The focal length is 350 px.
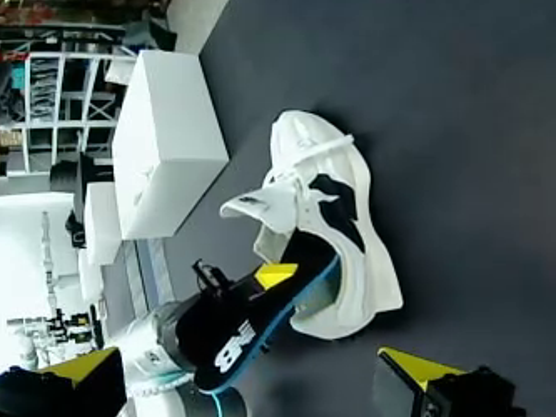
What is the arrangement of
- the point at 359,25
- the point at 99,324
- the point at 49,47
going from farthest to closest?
the point at 99,324
the point at 49,47
the point at 359,25

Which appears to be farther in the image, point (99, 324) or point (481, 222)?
point (99, 324)

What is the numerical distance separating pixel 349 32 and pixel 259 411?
67.8cm

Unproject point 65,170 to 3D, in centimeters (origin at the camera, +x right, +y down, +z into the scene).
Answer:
(-274.4, -52.5, 396.0)

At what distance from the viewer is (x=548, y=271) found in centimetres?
23.6

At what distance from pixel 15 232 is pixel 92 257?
132.75 inches

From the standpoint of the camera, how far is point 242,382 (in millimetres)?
665

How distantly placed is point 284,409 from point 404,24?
61.5 cm

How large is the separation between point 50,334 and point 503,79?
195.3 centimetres

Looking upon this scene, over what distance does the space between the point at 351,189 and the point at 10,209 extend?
5.189 metres

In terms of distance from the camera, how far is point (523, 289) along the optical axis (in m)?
0.255

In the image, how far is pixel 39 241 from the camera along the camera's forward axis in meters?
3.931

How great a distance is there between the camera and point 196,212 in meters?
0.797

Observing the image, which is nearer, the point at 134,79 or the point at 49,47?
the point at 134,79

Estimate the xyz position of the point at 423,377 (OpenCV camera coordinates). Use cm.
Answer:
(4.0, 4.5, 8.1)

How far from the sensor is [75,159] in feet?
13.994

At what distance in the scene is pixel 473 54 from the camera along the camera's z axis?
0.282 m

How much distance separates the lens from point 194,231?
0.809m

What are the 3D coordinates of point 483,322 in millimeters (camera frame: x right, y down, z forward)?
(202, 107, 287)

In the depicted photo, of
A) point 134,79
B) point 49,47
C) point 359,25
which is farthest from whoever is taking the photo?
point 49,47

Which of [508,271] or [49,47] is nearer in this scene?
[508,271]

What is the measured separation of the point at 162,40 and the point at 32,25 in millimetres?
1319

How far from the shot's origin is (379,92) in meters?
0.380
